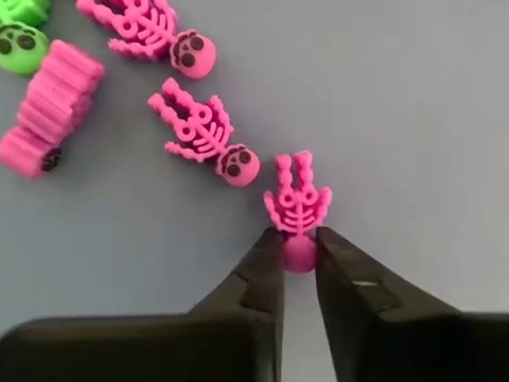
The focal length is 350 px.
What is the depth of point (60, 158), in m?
0.094
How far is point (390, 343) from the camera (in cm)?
5.4
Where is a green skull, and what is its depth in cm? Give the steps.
Location: (20, 44)
Endpoints: (6, 69), (28, 25)
Apparent size = √((28 - 6)² + (69 - 25)²) = 49 px
True size ≈ 1.2 cm
Depth = focal length · true size / apparent size = 350 · 1.2 / 49 = 8.6 cm
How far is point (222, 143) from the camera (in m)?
0.095
